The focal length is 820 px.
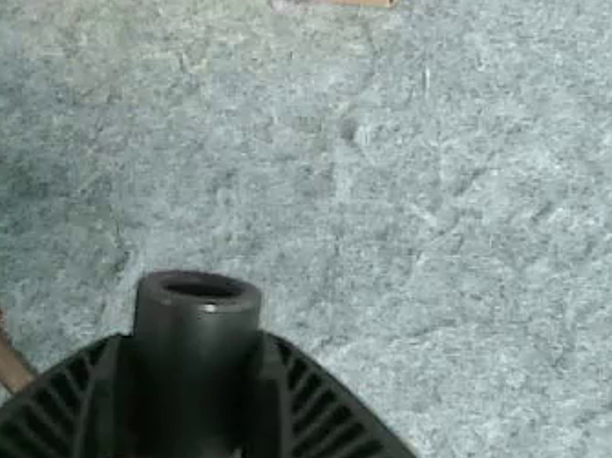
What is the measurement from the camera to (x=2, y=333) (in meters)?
0.265

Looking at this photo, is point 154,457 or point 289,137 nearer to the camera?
point 154,457

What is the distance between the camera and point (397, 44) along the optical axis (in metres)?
0.312

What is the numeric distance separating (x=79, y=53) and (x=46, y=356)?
0.369 ft

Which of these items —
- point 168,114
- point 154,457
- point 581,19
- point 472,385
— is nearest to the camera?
point 154,457

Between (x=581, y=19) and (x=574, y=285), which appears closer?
(x=574, y=285)

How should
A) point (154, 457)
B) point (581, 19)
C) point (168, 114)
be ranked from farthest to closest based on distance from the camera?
point (581, 19) > point (168, 114) > point (154, 457)

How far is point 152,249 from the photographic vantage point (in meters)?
0.279

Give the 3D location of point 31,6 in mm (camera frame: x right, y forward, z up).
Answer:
(-104, 304, 85)

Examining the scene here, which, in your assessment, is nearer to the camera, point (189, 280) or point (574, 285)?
point (189, 280)

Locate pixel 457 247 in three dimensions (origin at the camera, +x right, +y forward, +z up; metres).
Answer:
(0.052, 0.289, -0.006)

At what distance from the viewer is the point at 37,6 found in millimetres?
304

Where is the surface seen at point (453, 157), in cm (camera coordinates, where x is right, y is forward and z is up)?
(5.3, 29.9, 2.6)

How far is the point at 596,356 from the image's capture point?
28.1 centimetres

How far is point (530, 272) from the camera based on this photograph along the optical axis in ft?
0.946

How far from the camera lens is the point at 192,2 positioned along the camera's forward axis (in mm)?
310

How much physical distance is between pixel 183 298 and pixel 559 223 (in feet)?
0.671

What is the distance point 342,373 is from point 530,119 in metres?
0.116

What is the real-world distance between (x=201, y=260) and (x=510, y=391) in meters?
0.109

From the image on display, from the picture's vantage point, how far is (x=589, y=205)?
298 millimetres

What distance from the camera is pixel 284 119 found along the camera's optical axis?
0.298 metres

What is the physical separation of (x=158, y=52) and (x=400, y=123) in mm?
94

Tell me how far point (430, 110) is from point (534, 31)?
0.174ft
